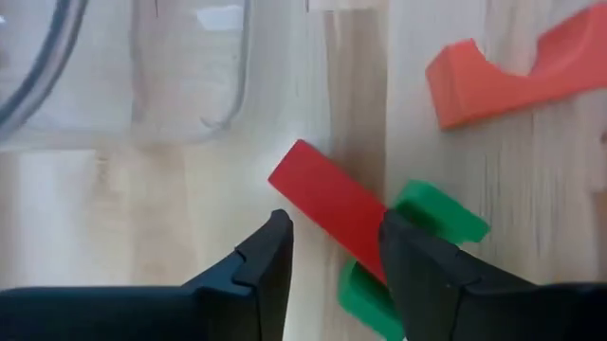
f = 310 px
**Question:** In this image, is the point at (386, 217) over 7 centimeters away from the camera? Write 1 for yes and 0 for no.
**Answer:** 1

**Question:** what depth is the red bar at (331, 208) at
**Answer:** 12.3 centimeters

**Question:** Tell me the distance between the camera and the point at (88, 18).
**Answer:** 15.9 centimeters

